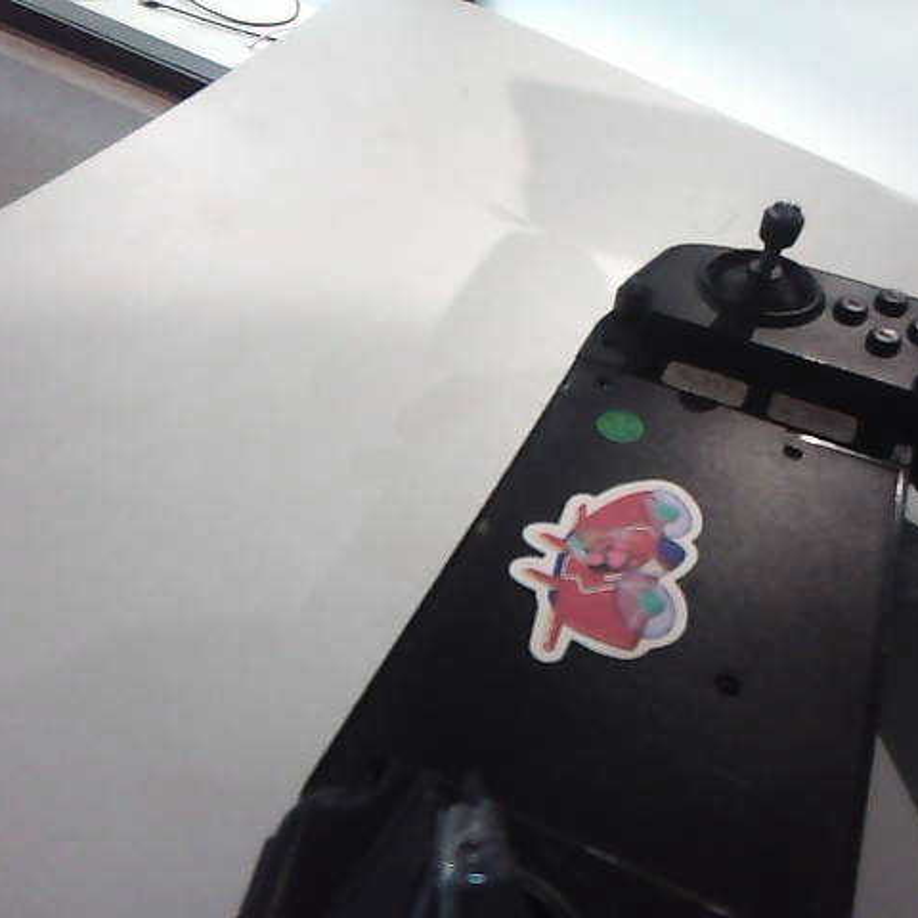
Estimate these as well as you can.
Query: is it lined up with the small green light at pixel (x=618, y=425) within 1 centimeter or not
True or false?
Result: false
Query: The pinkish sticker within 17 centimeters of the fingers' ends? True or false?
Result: true
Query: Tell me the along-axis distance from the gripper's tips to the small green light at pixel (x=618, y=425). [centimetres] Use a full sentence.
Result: The gripper's remaining advance to be level with the small green light at pixel (x=618, y=425) is 11.2 centimeters.
